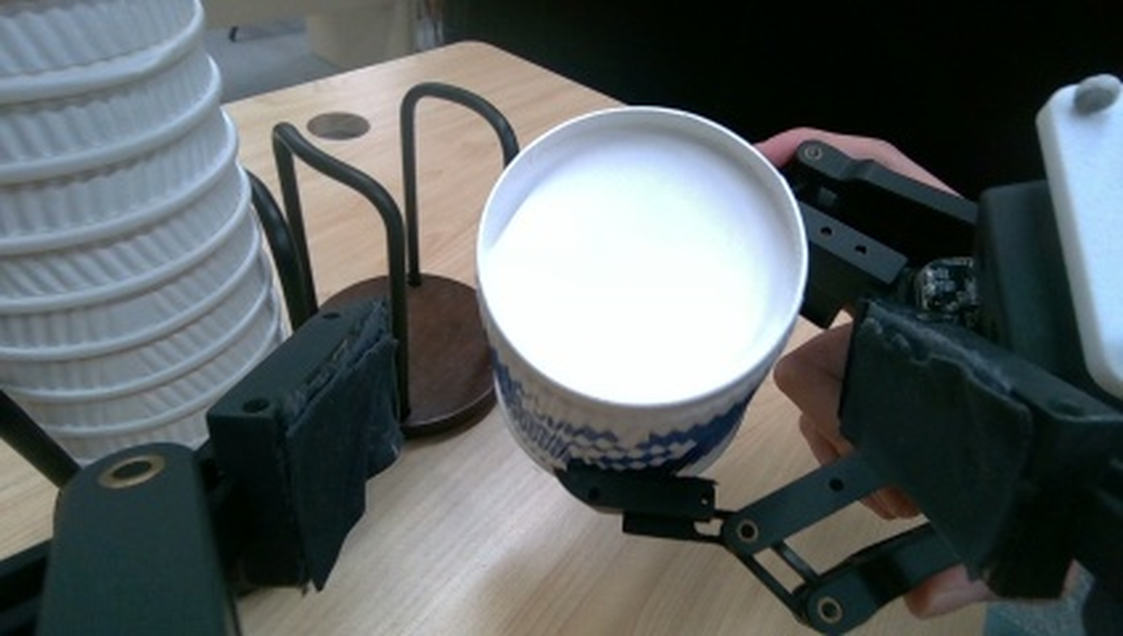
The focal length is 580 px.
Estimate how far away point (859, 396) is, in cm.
9.0
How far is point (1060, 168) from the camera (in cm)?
10.3
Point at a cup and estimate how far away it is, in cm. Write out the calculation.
Pixel: (642, 247)
Opposite edges: (480, 290), (801, 290)
Size in pixels = 801 − 480 = 321 px
Real size ≈ 5.6 cm
Distance from the camera = focal length × real size ÷ size in pixels = 580 × 5.6 ÷ 321 = 10.1 cm
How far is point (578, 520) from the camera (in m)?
0.249
